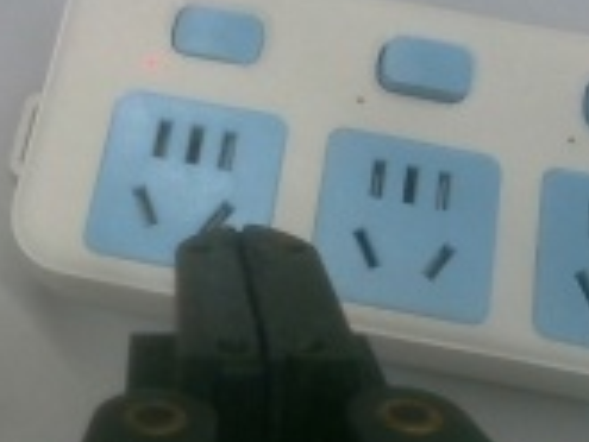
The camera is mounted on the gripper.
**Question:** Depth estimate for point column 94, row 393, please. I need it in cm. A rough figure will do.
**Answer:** The camera is 16 centimetres from point column 94, row 393.

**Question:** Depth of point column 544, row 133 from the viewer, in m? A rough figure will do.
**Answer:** That's 0.16 metres.

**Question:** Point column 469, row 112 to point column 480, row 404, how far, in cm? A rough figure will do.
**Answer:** Estimated: 6 centimetres.

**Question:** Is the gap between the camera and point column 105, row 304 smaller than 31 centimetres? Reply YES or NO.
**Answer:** YES

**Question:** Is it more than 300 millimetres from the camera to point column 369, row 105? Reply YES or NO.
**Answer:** NO

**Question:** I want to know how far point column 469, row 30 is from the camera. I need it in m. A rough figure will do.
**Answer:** Looks like 0.17 metres.

